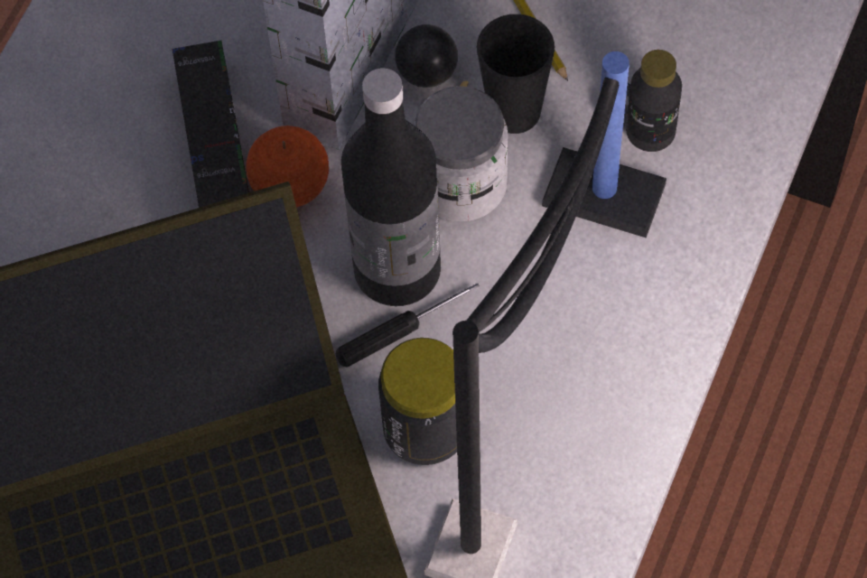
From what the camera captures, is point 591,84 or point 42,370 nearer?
point 42,370

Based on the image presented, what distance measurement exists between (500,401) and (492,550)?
139mm

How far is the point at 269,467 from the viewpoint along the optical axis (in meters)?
1.91

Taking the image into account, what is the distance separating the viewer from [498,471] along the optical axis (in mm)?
1913

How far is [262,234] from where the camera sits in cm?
185.1

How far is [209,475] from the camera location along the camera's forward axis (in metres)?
1.90

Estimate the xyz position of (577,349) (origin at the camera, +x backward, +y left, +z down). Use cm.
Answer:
(-196.2, -12.3, 5.1)

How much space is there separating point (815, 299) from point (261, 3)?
2.845 ft

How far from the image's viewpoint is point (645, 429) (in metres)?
1.93

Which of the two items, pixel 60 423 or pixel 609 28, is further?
pixel 609 28

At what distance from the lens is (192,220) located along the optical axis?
72.07 inches

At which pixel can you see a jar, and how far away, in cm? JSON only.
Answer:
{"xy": [466, 151], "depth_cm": 193.0}

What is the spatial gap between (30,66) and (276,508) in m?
0.50

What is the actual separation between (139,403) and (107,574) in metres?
0.14

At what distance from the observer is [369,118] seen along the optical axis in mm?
1756

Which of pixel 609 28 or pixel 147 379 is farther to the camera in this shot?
pixel 609 28

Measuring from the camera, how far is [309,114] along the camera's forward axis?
6.621 feet

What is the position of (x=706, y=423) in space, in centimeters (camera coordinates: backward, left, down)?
(-261.7, -31.1, 15.2)
